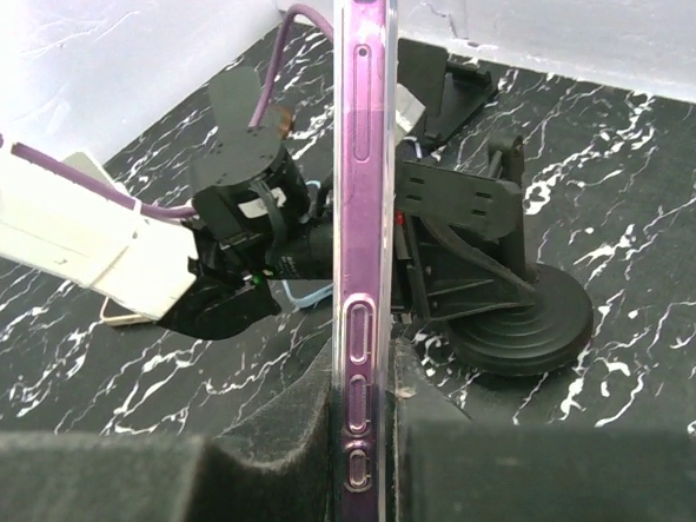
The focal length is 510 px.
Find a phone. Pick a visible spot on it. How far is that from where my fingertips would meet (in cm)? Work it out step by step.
Where the fingertips would meet: at (369, 348), depth ≈ 14.9 cm
Phone: at (363, 509), depth ≈ 9.5 cm
Forward = object depth - fingertip depth = 9.5 - 14.9 = -5.4 cm
Right of the fingertips ≈ 0.2 cm
Down from the fingertips ≈ 2.4 cm
Distance = sqrt(forward^2 + right^2 + down^2) = sqrt((-5.4)^2 + 0.2^2 + 2.4^2) = 5.9 cm
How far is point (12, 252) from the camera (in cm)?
28.8
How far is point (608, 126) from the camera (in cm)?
51.8
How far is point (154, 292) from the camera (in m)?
0.338
